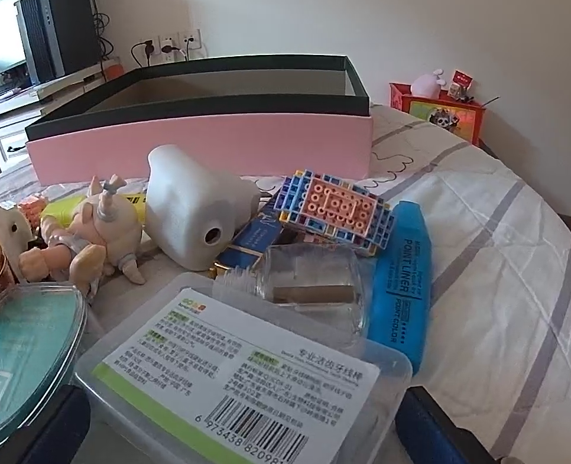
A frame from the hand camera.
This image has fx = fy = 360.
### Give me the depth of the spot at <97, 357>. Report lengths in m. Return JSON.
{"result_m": 0.093}

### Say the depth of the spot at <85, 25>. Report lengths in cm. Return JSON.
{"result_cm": 111.0}

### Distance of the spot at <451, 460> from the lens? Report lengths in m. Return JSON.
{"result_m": 0.071}

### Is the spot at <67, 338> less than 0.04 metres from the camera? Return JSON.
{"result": false}

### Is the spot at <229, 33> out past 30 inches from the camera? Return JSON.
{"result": true}

